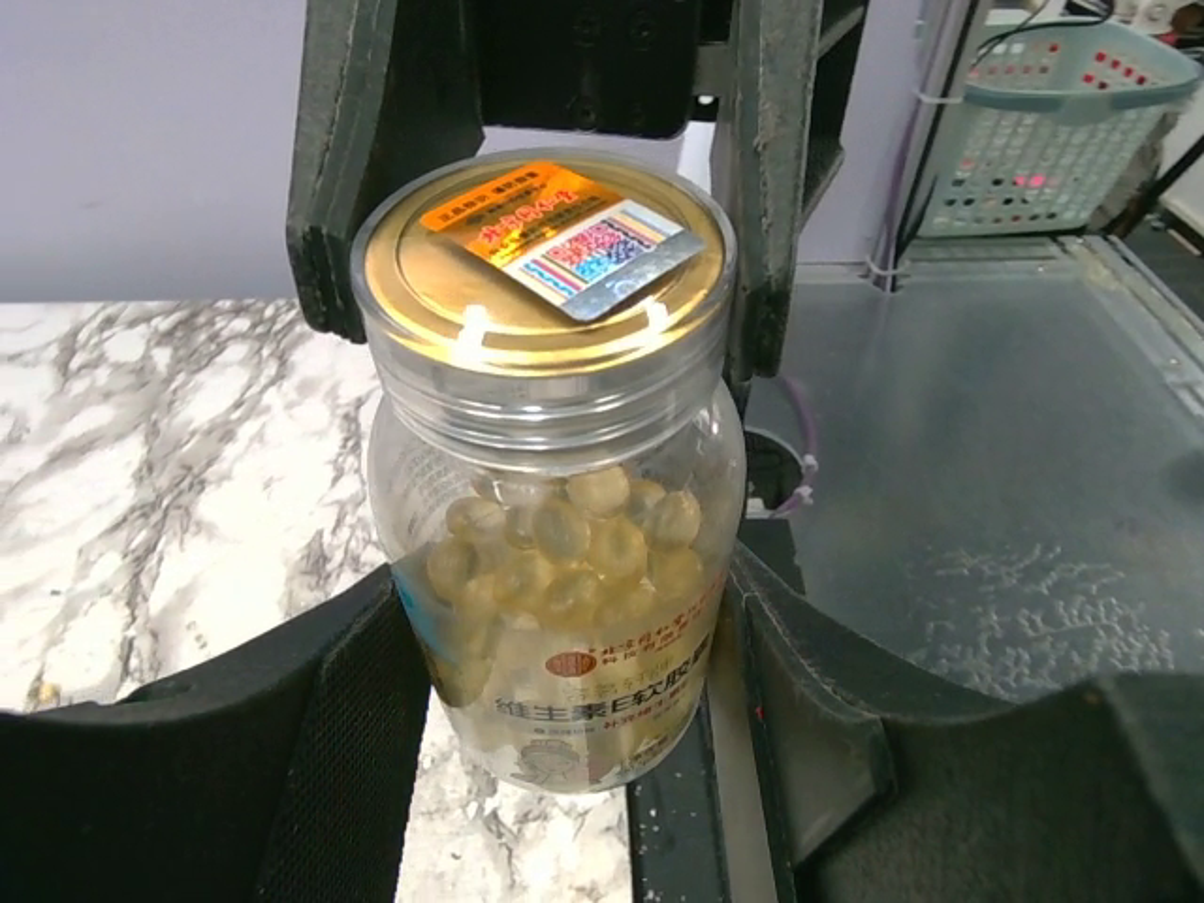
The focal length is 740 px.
The true width of the jar is 5 cm.
From where the picture was taken, the round gold-topped cap is about 7 cm away.
The z-distance from the camera to the yellow pill near <599, 493> is 8 cm.
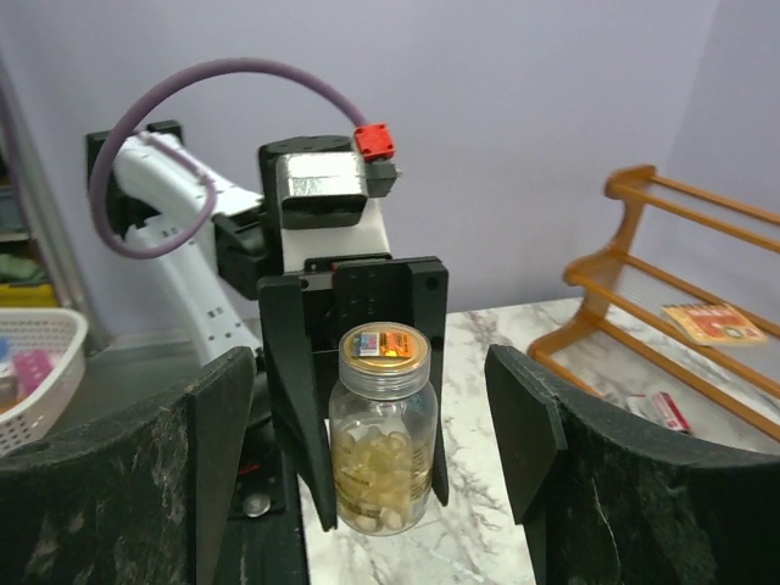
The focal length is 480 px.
From where the picture was taken, the jar is about 19 cm away.
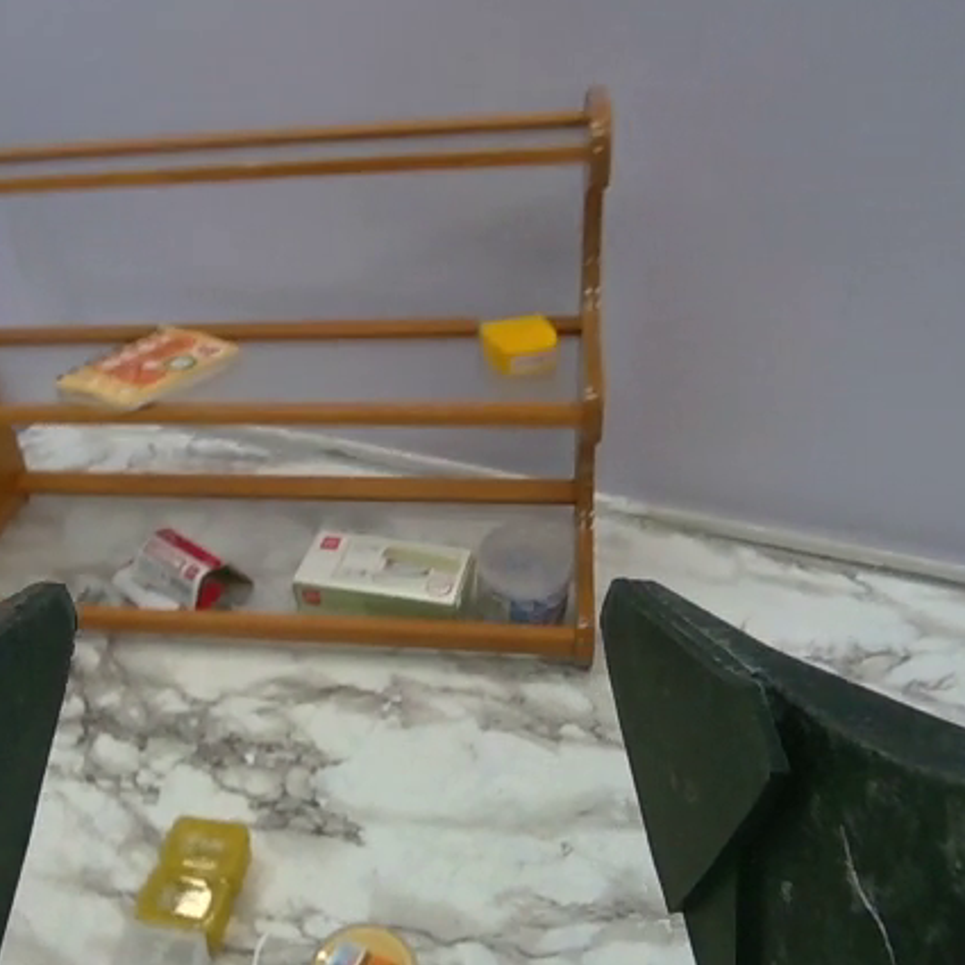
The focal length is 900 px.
From where the picture was taken, the yellow box near <518, 346> is about 55 cm away.
